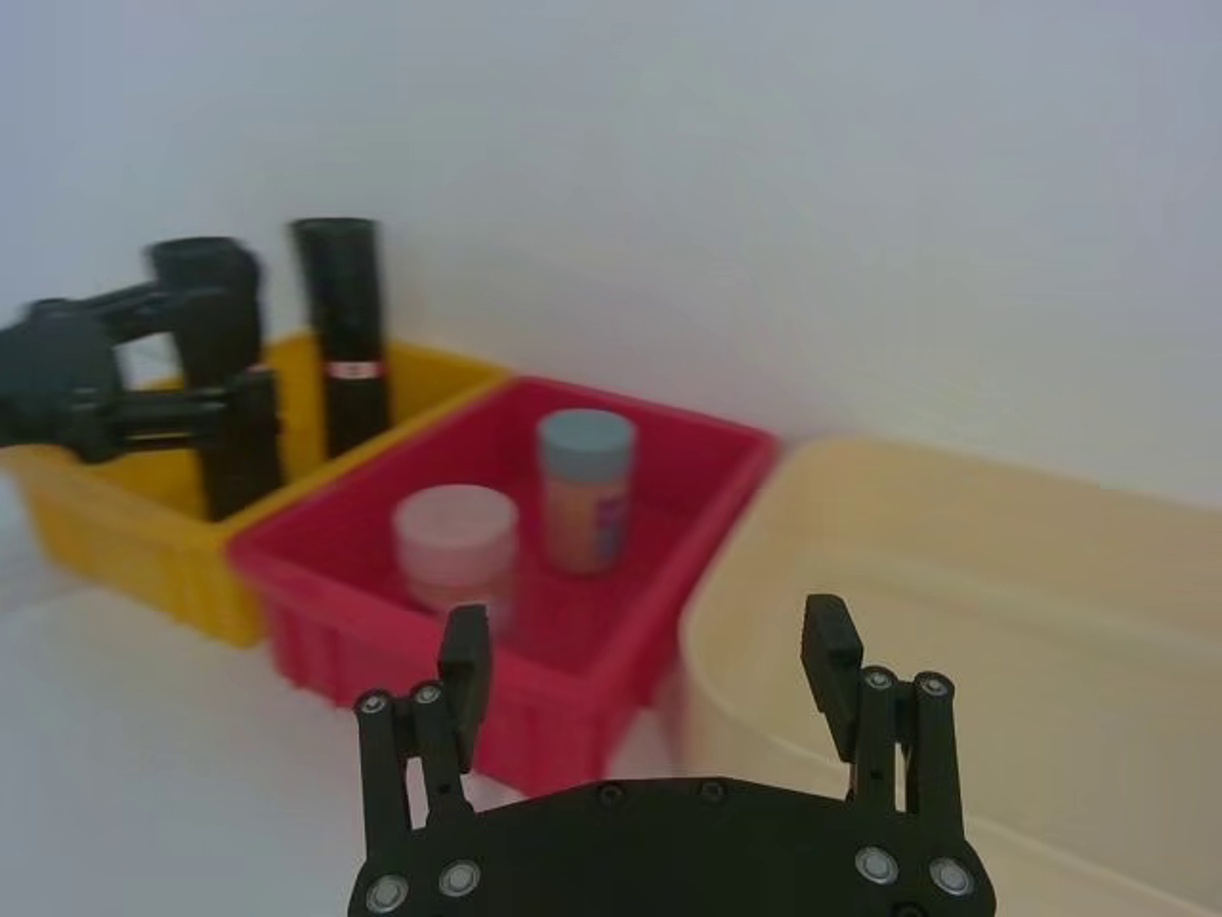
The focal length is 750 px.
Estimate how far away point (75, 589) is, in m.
0.37
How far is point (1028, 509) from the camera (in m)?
0.40
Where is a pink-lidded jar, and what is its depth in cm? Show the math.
Location: (455, 530)
Endpoints: (400, 554), (514, 560)
Span in the image = √((514 - 400)² + (560 - 554)²) = 114 px
Real span ≈ 4.6 cm
Depth = focal length · real span / span in the image = 750 · 4.6 / 114 = 30.3 cm
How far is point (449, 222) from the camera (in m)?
0.49
